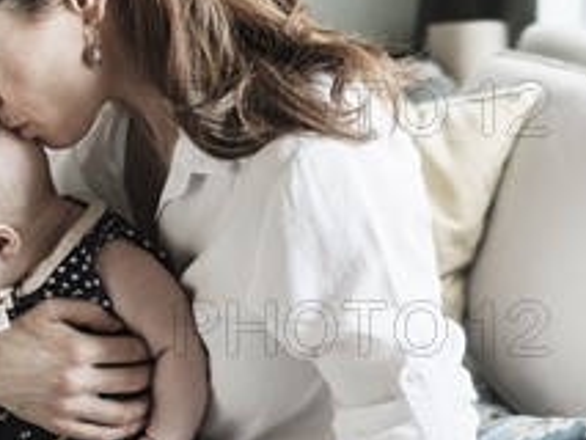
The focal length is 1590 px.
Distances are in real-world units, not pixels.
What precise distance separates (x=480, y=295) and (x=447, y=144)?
0.20m

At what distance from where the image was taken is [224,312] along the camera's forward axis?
138 centimetres

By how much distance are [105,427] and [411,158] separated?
0.35m

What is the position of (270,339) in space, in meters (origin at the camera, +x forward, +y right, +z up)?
(1.37, -0.02, -0.10)

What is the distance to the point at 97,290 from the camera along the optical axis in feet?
4.77

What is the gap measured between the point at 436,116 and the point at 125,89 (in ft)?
2.15

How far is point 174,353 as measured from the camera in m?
1.41

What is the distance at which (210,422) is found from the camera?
1.46 m

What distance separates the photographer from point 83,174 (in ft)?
5.36

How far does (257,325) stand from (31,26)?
0.31m

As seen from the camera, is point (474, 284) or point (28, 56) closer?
point (28, 56)

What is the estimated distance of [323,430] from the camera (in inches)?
55.2

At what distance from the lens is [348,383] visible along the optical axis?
1.30 m

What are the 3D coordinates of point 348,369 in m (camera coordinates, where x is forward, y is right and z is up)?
(1.30, 0.04, -0.12)

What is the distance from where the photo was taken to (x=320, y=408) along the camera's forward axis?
1.41 meters

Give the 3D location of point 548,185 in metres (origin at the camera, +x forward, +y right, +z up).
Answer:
(1.86, 0.30, 0.04)

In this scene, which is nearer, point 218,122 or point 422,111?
point 218,122

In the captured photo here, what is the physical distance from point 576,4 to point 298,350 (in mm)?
1688

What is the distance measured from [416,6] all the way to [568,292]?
1.42 m

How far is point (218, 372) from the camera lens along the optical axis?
1408 mm
